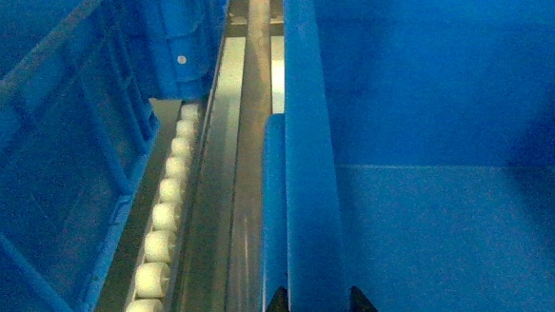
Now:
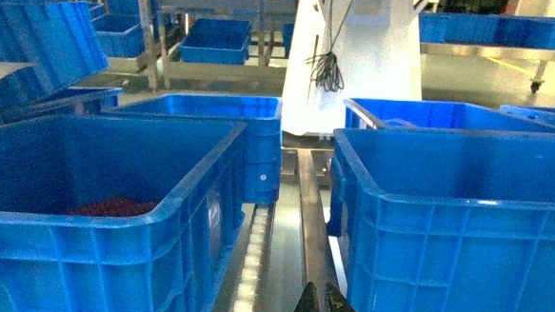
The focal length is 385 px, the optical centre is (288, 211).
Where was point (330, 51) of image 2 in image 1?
out of view
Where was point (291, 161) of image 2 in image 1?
[244, 2]
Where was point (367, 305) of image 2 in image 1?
out of view
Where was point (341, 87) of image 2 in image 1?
out of view
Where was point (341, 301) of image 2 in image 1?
on the gripper
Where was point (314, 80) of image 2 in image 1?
out of view
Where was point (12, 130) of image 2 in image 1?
out of view
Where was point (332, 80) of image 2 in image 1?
out of view
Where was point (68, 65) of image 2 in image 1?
out of view
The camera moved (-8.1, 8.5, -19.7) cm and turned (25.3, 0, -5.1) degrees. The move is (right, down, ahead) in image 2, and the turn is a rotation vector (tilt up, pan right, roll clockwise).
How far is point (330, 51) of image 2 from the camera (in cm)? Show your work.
Same point in image 1: out of view, so can't triangulate
Depth ≈ 126.7 cm
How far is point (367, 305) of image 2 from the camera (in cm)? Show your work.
Same point in image 1: out of view, so can't triangulate
Depth ≈ 34.8 cm
